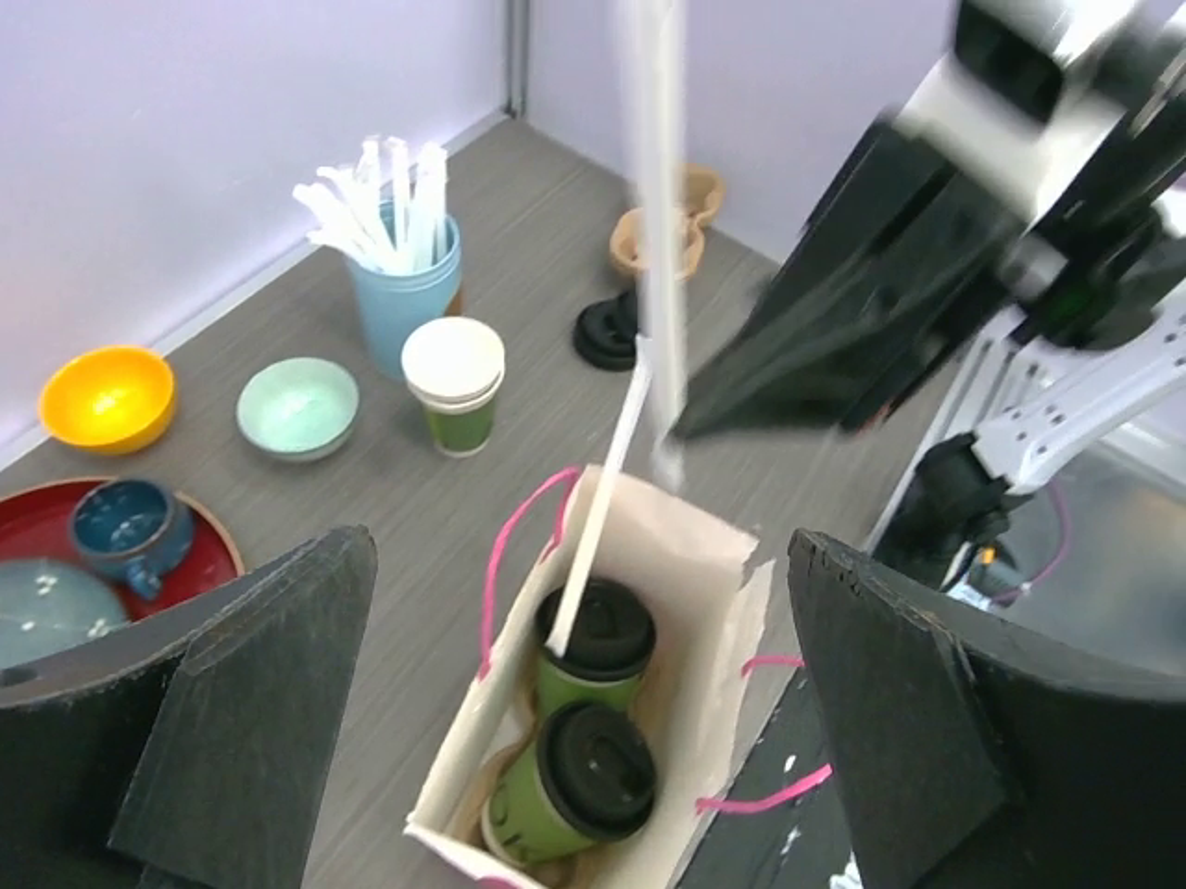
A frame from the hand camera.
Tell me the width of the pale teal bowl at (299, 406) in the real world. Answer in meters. Maybe 0.106 m.
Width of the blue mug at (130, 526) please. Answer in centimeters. Best guess: 9.3 cm.
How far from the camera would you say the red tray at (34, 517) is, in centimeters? I'd estimate 64.3 cm.
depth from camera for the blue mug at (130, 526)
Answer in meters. Maybe 0.633 m.
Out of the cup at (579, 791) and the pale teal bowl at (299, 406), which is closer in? The cup, I think.
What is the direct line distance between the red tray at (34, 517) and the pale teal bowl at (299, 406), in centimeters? Around 24.5 cm.
